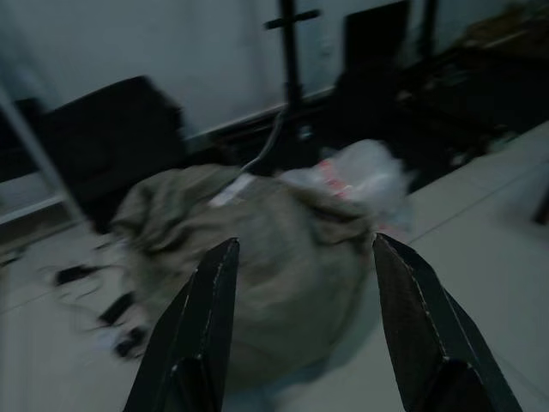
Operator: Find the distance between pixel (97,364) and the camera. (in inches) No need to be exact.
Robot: Its depth is about 38 inches.
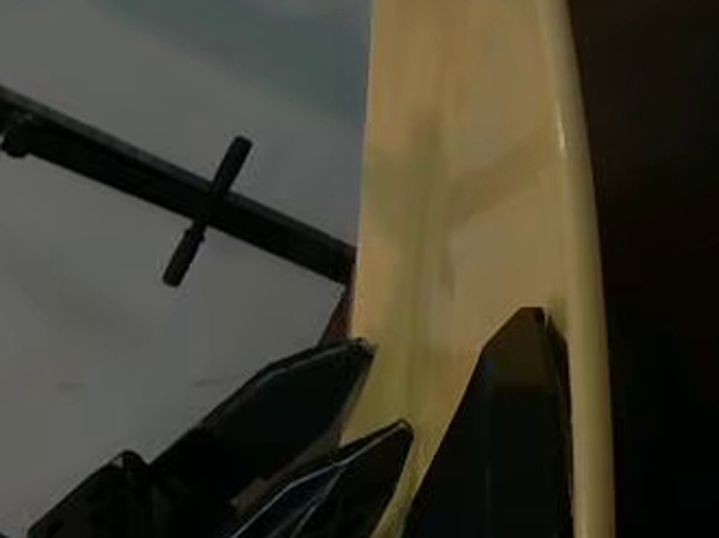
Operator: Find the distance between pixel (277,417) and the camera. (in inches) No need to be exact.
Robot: Its depth is about 10 inches.
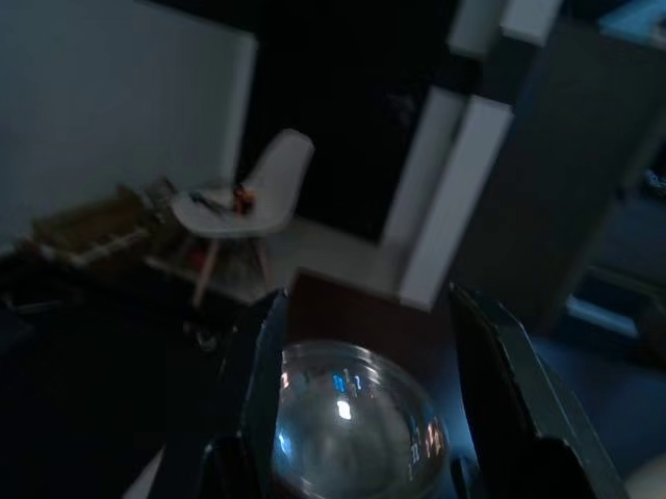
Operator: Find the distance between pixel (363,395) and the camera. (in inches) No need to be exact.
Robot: Its depth is about 15 inches.
